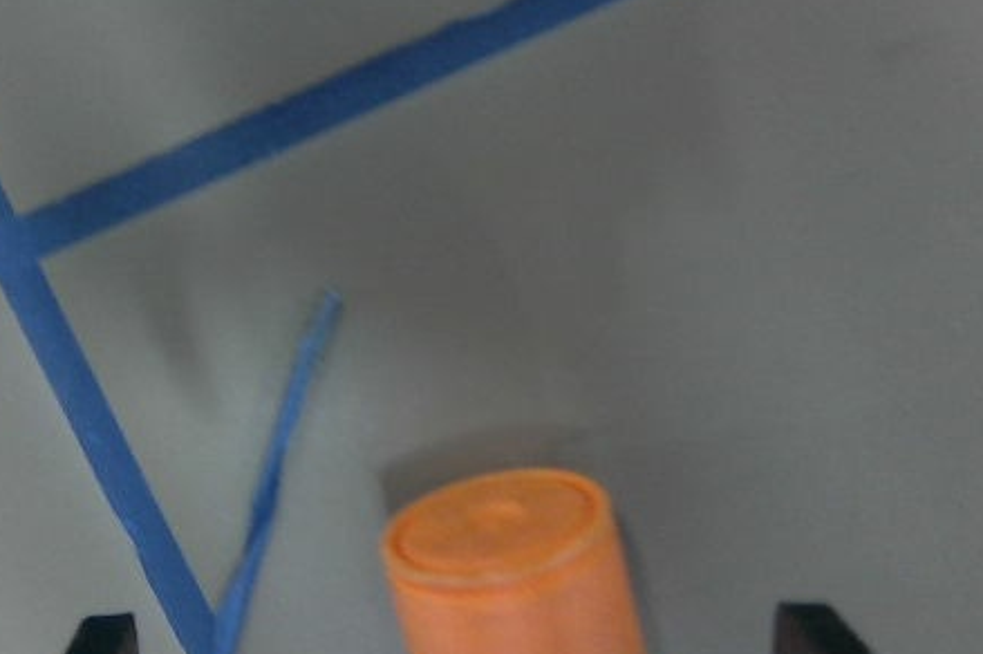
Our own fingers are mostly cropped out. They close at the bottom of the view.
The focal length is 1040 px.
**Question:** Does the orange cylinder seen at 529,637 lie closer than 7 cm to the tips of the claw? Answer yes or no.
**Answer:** yes

